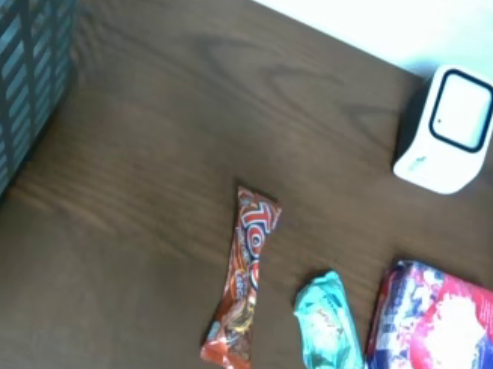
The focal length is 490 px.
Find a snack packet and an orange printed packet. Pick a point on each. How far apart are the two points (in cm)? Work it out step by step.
Snack packet: at (329, 336), depth: about 46.4 cm
Orange printed packet: at (225, 350), depth: about 44.3 cm
Offset across the image: about 9.8 cm
Depth offset = 46.4 - 44.3 = 2.1 cm
Straight-line distance = sqrt(offset across the image^2 + depth offset^2) = sqrt(9.8^2 + 2.1^2) = 10.0 cm
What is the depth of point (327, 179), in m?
0.552
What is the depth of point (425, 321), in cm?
46.4
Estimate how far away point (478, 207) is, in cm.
59.8
